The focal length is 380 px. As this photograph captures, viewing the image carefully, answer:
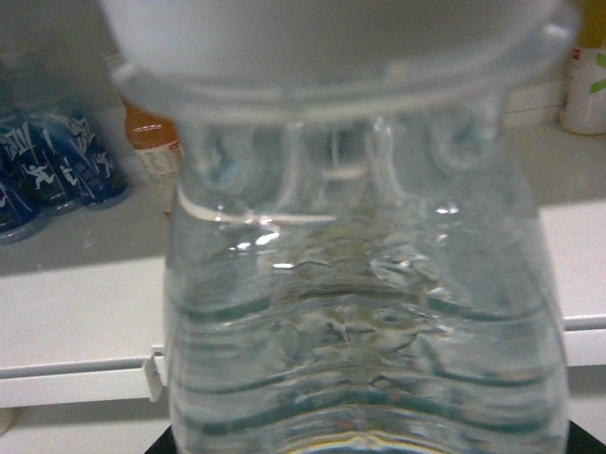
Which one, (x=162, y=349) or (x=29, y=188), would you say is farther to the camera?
(x=29, y=188)

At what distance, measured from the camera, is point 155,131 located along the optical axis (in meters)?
0.396

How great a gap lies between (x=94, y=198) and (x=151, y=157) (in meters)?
0.183

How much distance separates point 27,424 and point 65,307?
42.5 cm

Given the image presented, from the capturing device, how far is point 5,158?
50.1 centimetres

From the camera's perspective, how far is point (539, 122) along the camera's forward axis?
509 mm

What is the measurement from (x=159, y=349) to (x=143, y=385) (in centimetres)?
3.6

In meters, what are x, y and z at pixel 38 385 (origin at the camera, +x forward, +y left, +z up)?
(0.316, 0.229, -0.125)

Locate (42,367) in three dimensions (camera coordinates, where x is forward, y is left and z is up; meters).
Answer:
(0.315, 0.225, -0.109)

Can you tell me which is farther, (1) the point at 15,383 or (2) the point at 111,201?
(2) the point at 111,201

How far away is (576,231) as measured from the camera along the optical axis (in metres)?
0.324

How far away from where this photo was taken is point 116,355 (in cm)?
30.8

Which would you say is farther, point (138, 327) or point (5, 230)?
point (5, 230)

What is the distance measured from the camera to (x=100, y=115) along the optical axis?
20.71 inches

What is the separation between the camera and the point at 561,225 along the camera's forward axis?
332mm

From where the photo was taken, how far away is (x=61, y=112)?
1.544 feet

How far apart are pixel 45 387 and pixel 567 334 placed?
404 mm

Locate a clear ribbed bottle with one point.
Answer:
(365, 285)
